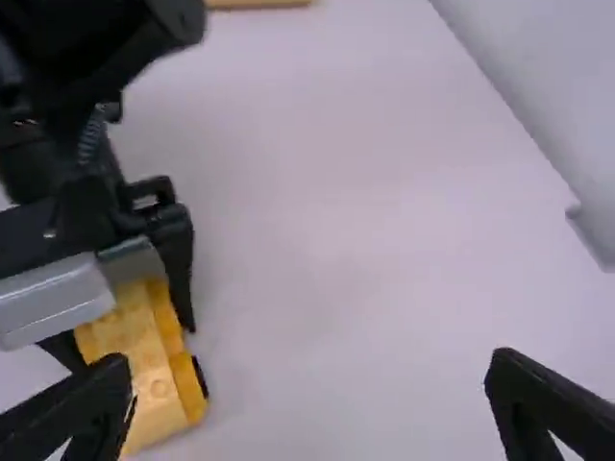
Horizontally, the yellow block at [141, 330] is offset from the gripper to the left.
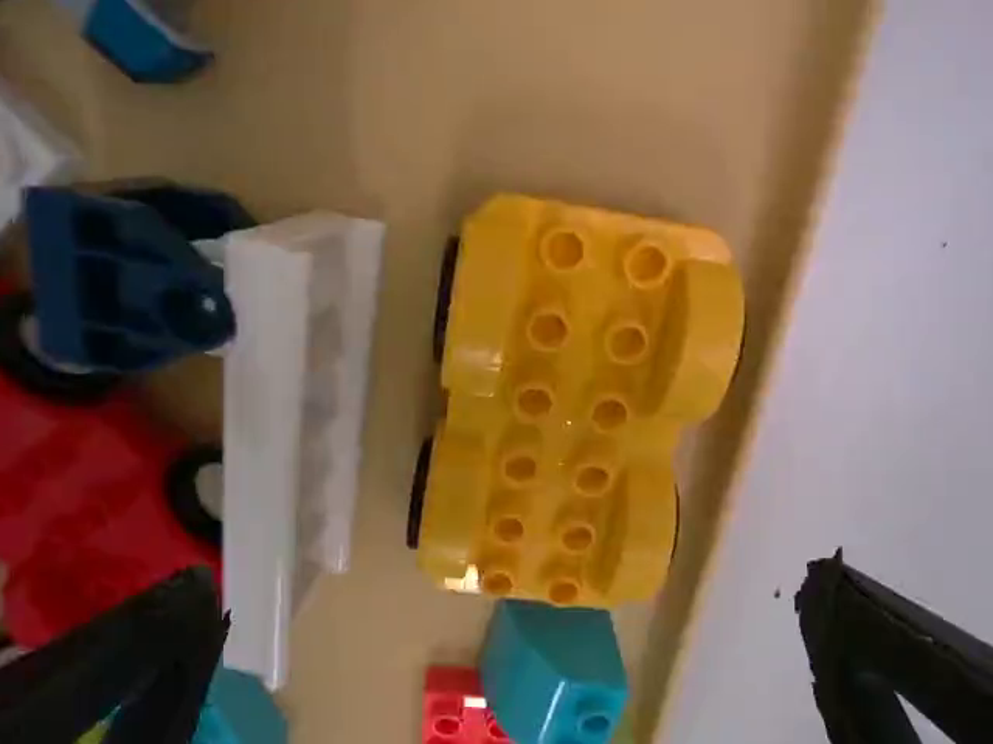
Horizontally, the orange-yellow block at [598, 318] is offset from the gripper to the right.
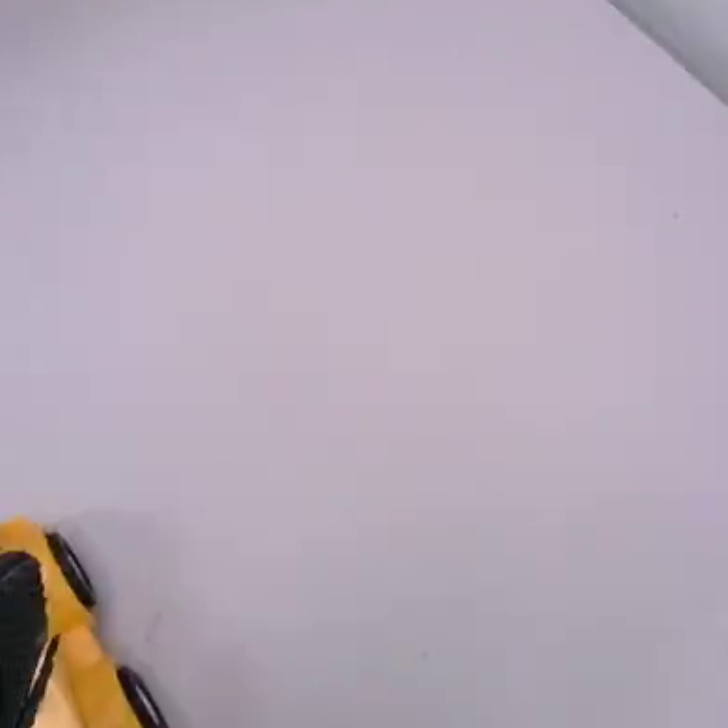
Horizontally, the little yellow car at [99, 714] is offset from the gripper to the left.
